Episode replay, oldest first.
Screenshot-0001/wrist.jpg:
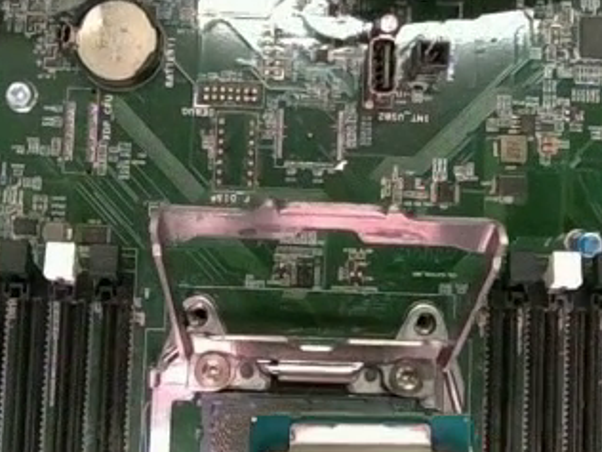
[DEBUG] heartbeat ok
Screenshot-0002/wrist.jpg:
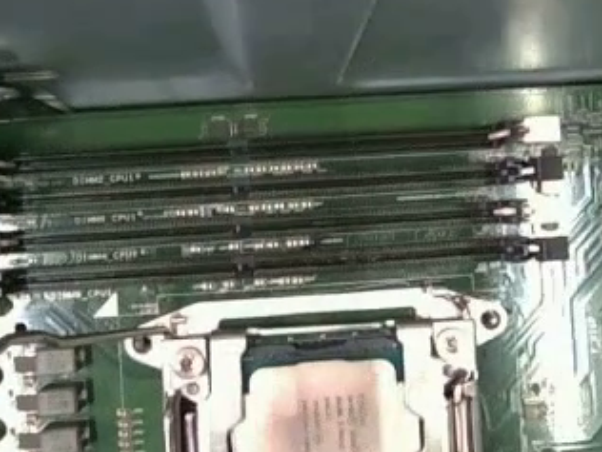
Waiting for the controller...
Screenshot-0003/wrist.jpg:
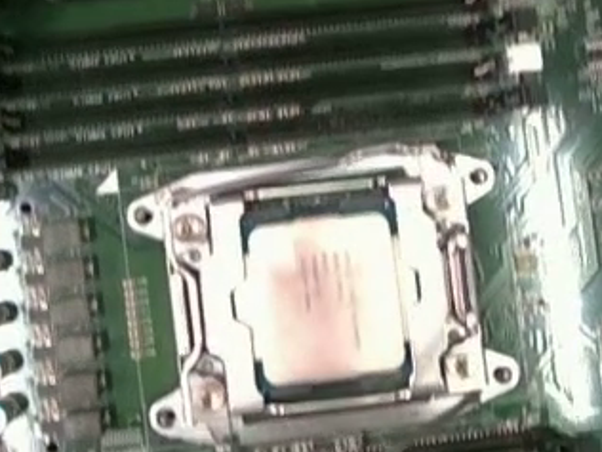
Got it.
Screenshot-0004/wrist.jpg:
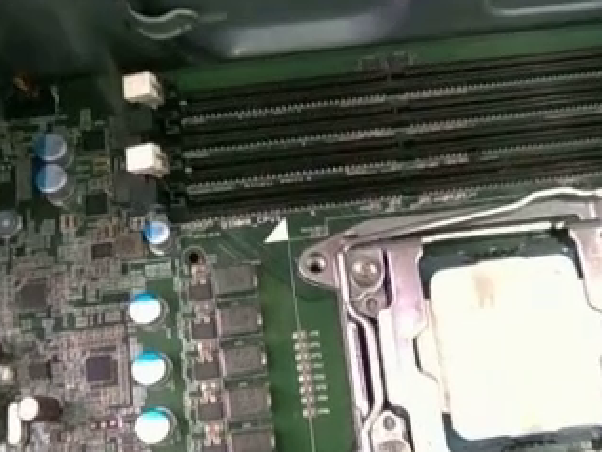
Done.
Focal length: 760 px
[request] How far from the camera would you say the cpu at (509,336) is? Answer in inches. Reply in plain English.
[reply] Approximately 7.6 in.
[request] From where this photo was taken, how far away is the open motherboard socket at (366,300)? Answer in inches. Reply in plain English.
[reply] Roughly 7.8 in from the viewpoint.
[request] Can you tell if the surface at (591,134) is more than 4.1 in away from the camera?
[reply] Yes.
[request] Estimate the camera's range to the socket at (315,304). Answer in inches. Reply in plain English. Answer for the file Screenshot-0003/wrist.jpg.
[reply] 8.1 in, roughly.
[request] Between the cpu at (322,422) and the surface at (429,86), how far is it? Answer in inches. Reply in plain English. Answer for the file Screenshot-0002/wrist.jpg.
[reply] ~3.7 in
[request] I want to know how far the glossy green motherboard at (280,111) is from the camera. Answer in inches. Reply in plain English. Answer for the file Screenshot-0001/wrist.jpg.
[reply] Close to 7.5 in.
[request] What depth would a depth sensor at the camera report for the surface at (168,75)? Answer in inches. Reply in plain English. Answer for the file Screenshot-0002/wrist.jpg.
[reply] 7.1 in.
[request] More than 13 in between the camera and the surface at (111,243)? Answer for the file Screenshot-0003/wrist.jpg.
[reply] No.
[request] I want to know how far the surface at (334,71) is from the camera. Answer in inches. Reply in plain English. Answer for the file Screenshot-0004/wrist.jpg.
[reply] It's 8.6 in away.
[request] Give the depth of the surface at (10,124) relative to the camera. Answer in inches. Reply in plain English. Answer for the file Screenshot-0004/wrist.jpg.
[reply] Depth: 8.5 in.
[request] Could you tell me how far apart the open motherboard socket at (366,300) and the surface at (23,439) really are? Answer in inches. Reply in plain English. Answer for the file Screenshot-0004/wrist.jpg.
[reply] My estimate is 3.7 in.
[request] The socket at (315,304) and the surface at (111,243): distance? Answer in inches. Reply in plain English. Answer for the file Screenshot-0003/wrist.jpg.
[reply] About 2.3 in, straight-line.
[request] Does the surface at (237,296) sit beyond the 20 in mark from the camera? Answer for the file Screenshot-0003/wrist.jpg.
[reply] No.
